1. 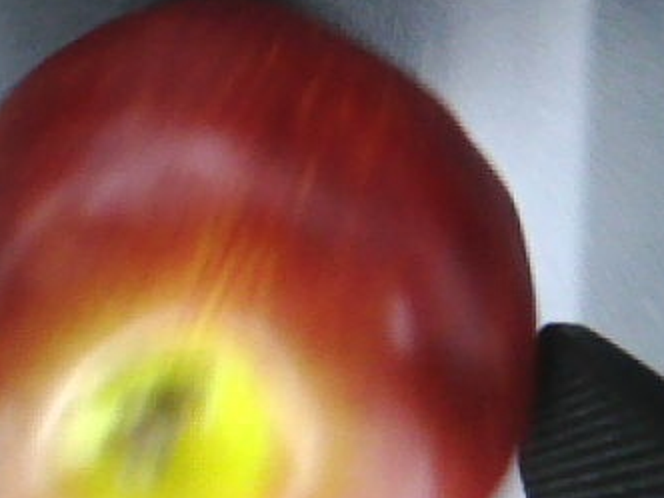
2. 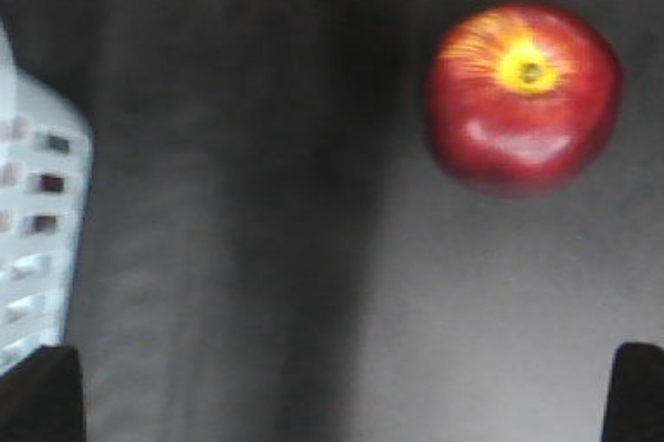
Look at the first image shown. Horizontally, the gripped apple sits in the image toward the left.
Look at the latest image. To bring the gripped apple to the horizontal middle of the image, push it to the left.
